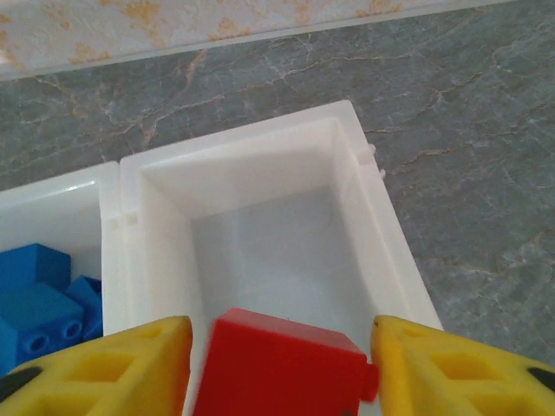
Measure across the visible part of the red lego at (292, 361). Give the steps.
Physical span ≈ 4.0 cm
Edges: (205, 361), (367, 361)
Apparent span = 367 − 205 = 162 px
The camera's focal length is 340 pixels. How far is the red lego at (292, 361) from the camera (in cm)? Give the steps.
Distance from the camera = focal length × physical span ÷ apparent span = 340 × 4.0 ÷ 162 = 8.4 cm
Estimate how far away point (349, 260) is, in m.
0.21
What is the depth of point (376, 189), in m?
0.15
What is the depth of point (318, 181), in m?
0.22
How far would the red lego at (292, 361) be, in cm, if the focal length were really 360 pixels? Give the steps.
Distance from the camera = focal length × physical span ÷ apparent span = 360 × 4.0 ÷ 162 = 8.9 cm
